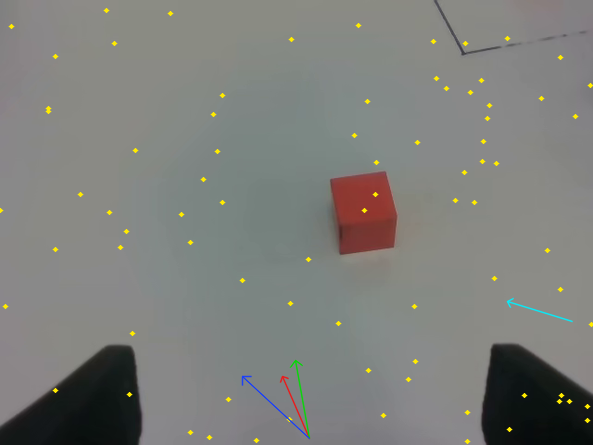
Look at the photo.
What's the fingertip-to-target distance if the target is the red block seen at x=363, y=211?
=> 247 millimetres
